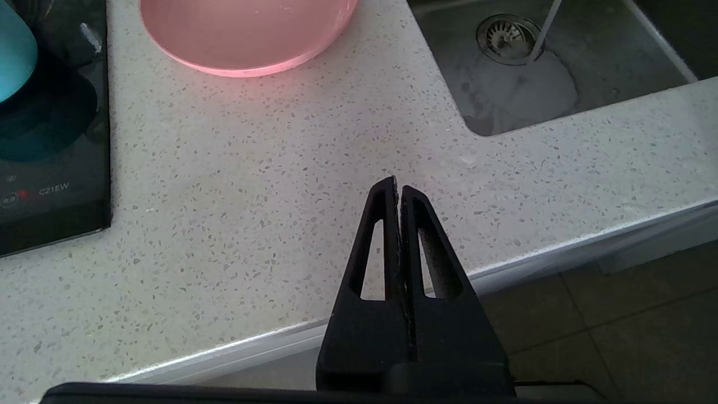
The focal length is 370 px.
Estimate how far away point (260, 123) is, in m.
0.303
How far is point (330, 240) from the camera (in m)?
0.267
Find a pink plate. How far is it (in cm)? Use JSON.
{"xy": [235, 38], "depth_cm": 33.5}
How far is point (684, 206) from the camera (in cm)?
27.5
